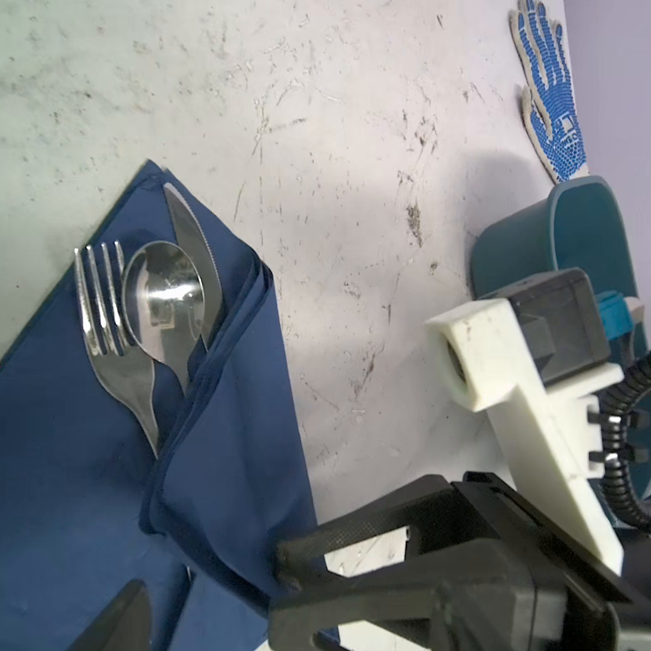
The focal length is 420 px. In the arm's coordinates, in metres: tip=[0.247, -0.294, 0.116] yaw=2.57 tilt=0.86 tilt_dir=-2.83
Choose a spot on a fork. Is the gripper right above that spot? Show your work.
Fork: pixel (125, 369)
Where the gripper would land: (164, 543)
Gap right in the image ≈ -0.013 m
Gap up in the image ≈ 0.061 m
Image right, in the arm's axes = (cos(yaw), sin(yaw)) = (cos(2.57), sin(2.57)) = (-0.841, 0.541)
Image up, in the arm's axes = (-sin(yaw), cos(yaw)) = (-0.541, -0.841)
Move = gap right · image right + gap up · image up = -0.013 · (-0.841, 0.541) + 0.061 · (-0.541, -0.841) = (-0.022, -0.058) m
New position = tip + move = (0.247, -0.294) + (-0.022, -0.058) = (0.225, -0.352) m
Length of the move = √((-0.022)² + (-0.058)²) = 0.062 m
Lined up (within 0.02 m)? 0.062 ≥ 0.02, so no
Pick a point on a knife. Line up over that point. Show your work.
Knife: pixel (191, 239)
Where the gripper would land: (164, 543)
Gap right in the image ≈ 0.011 m
Gap up in the image ≈ 0.119 m
Image right, in the arm's axes = (cos(yaw), sin(yaw)) = (cos(2.57), sin(2.57)) = (-0.841, 0.541)
Image up, in the arm's axes = (-sin(yaw), cos(yaw)) = (-0.541, -0.841)
Move = gap right · image right + gap up · image up = 0.011 · (-0.841, 0.541) + 0.119 · (-0.541, -0.841) = (-0.074, -0.094) m
New position = tip + move = (0.247, -0.294) + (-0.074, -0.094) = (0.173, -0.388) m
Length of the move = √((-0.074)² + (-0.094)²) = 0.120 m
Lined up to begin with (within 0.02 m)? 0.120 ≥ 0.02, so no
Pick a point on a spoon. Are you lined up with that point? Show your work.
Spoon: pixel (162, 284)
Where the gripper would land: (164, 543)
Gap right in the image ≈ -0.002 m
Gap up in the image ≈ 0.095 m
Image right, in the arm's axes = (cos(yaw), sin(yaw)) = (cos(2.57), sin(2.57)) = (-0.841, 0.541)
Image up, in the arm's axes = (-sin(yaw), cos(yaw)) = (-0.541, -0.841)
Move = gap right · image right + gap up · image up = -0.002 · (-0.841, 0.541) + 0.095 · (-0.541, -0.841) = (-0.050, -0.081) m
New position = tip + move = (0.247, -0.294) + (-0.050, -0.081) = (0.197, -0.375) m
Length of the move = √((-0.050)² + (-0.081)²) = 0.095 m
Lined up (within 0.02 m)? 0.095 ≥ 0.02, so no
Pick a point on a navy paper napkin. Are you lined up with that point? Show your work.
Navy paper napkin: pixel (41, 510)
Where the gripper would land: (164, 543)
Gap right in the image ≈ -0.039 m
Gap up in the image ≈ 0.012 m
Image right, in the arm's axes = (cos(yaw), sin(yaw)) = (cos(2.57), sin(2.57)) = (-0.841, 0.541)
Image up, in the arm's axes = (-sin(yaw), cos(yaw)) = (-0.541, -0.841)
Move = gap right · image right + gap up · image up = -0.039 · (-0.841, 0.541) + 0.012 · (-0.541, -0.841) = (0.026, -0.031) m
New position = tip + move = (0.247, -0.294) + (0.026, -0.031) = (0.273, -0.325) m
Length of the move = √(0.026² + (-0.031)²) = 0.040 m
Lined up (within 0.02 m)? 0.040 ≥ 0.02, so no
